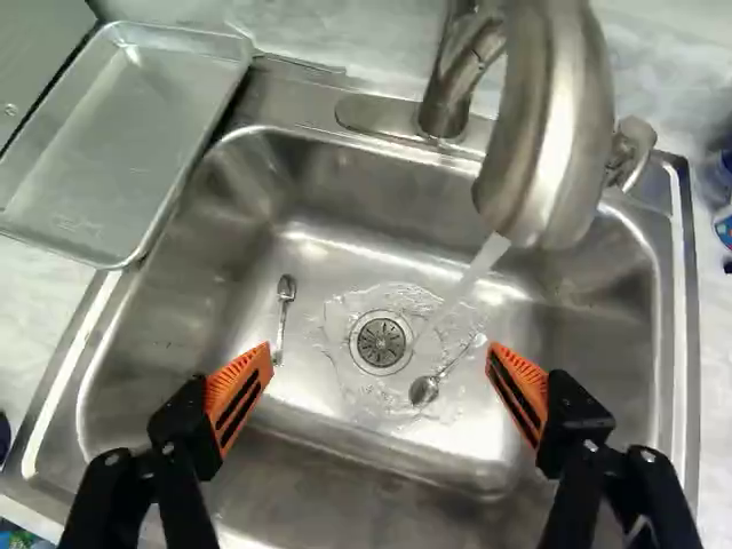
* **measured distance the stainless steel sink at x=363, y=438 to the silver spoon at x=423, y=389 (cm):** 13
